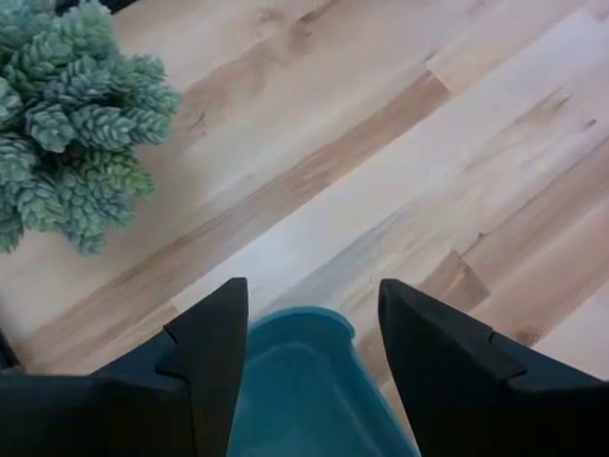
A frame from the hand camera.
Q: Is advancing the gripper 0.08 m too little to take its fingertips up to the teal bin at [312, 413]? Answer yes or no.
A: yes
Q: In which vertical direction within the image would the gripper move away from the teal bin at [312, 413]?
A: up
